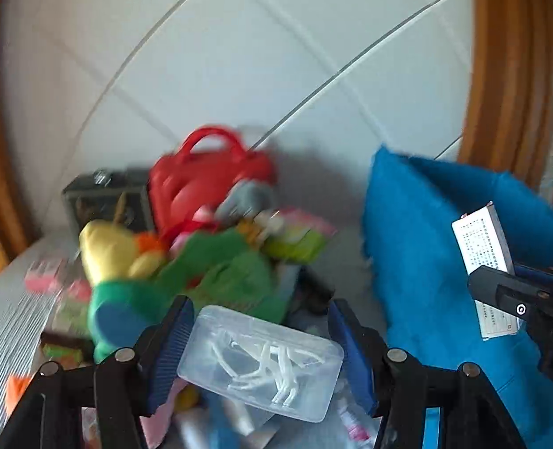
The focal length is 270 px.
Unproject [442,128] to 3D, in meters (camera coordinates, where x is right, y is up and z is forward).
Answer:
(0.513, 0.295, 0.688)

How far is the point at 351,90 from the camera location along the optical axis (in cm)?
63.9

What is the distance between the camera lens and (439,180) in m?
0.517

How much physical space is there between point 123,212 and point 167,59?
15.24 inches

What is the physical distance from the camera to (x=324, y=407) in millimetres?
90

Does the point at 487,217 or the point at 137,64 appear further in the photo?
the point at 137,64

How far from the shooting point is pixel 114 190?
542 millimetres

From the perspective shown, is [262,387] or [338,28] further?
[338,28]

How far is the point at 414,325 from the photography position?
0.318 meters

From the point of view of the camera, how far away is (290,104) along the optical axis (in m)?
0.645

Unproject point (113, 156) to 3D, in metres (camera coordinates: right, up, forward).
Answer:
(-0.430, 0.185, 0.618)

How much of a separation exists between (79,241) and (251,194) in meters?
0.514

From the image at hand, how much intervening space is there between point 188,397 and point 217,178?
0.411 m

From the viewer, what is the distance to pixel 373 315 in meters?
0.477

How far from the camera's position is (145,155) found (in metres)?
0.637

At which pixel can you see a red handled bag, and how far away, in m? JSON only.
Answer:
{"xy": [210, 181], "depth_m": 0.542}

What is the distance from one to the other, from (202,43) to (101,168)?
16.70 inches

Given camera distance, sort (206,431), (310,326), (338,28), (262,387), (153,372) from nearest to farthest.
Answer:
(153,372) → (262,387) → (206,431) → (310,326) → (338,28)

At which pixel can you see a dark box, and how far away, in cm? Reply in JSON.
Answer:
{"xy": [104, 203], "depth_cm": 55.6}
